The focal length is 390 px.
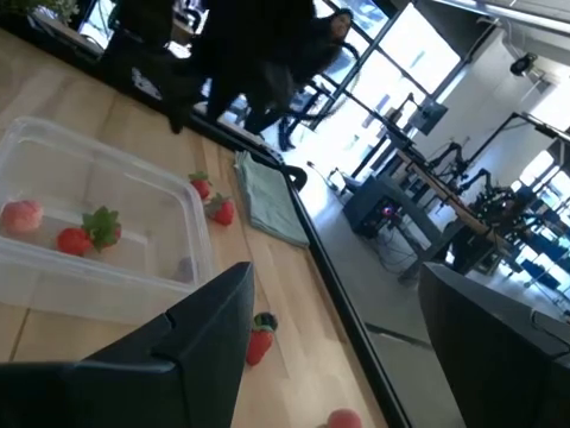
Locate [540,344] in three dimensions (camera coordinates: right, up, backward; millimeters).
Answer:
(42, -22, -61)

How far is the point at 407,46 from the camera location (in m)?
4.186

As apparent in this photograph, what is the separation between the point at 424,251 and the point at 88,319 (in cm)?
348.0

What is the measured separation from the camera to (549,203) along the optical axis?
4180 mm

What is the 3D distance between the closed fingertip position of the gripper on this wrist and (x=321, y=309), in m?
0.464

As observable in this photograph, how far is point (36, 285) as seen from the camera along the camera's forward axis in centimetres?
27.2

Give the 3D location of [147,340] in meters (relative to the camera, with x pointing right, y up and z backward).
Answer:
(-0.022, -0.021, -0.064)

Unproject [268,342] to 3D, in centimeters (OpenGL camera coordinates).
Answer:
(-1.5, -12.4, -37.5)

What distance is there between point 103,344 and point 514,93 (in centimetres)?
500.0

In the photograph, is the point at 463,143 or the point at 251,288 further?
the point at 463,143

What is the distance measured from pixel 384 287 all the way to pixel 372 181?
100.7 centimetres

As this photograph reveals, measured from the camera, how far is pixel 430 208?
346.4cm

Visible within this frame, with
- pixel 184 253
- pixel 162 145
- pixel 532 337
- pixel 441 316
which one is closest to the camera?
pixel 532 337

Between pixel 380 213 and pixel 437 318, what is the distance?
3507 millimetres

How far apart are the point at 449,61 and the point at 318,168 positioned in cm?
191.2

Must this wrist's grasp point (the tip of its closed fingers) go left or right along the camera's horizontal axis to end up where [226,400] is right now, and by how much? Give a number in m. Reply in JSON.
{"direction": "left", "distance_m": 0.030}

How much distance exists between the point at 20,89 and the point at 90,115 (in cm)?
8.4

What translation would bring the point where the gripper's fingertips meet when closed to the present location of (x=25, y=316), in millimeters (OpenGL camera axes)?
(-200, -54, -175)

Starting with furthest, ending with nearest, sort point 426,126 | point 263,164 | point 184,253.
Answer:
point 426,126 → point 263,164 → point 184,253

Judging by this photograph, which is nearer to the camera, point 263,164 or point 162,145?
point 162,145

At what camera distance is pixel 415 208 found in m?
3.400

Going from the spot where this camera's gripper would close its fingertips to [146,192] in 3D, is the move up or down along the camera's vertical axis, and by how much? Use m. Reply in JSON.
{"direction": "up", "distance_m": 0.041}

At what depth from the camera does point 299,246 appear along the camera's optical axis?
0.661 metres

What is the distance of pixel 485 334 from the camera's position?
74mm

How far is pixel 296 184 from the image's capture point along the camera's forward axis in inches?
33.53

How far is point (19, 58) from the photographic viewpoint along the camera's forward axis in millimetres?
565

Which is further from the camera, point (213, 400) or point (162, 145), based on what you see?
point (162, 145)
